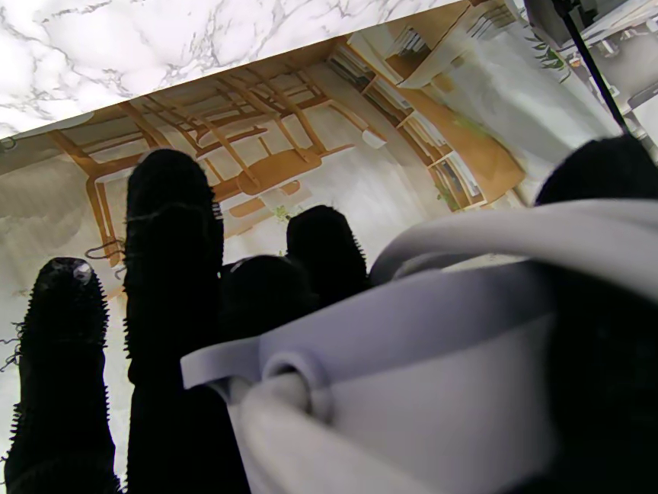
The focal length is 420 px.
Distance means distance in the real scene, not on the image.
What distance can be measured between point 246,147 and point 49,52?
456 millimetres

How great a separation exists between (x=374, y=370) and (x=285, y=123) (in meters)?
0.795

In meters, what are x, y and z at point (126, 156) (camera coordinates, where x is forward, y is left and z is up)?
(0.651, 0.335, 0.149)

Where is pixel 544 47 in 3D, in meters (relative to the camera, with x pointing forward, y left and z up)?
(1.224, -0.591, 0.551)

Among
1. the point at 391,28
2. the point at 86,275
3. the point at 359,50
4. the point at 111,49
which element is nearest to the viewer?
the point at 86,275

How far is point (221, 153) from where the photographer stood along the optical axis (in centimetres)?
72.3

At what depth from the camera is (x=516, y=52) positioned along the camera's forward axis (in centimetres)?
120.3

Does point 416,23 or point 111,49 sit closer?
point 111,49

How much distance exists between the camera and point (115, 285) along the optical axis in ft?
1.852

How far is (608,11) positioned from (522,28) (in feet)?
4.688

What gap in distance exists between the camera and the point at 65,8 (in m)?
0.271

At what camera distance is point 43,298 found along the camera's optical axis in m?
0.100

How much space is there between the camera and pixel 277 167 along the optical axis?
75.3cm

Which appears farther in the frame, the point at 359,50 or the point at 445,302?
the point at 359,50

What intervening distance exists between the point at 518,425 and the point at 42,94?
0.421 metres

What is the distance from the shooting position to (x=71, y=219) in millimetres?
579

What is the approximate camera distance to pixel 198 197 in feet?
0.308

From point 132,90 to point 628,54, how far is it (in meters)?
2.916

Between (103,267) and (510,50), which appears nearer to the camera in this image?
(103,267)

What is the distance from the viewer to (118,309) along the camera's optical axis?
0.553 meters

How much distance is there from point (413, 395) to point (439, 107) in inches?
42.96

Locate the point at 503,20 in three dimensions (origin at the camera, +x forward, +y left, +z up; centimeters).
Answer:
(122.6, -48.1, 63.5)

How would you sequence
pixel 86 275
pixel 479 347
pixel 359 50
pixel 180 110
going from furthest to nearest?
pixel 359 50 → pixel 180 110 → pixel 86 275 → pixel 479 347
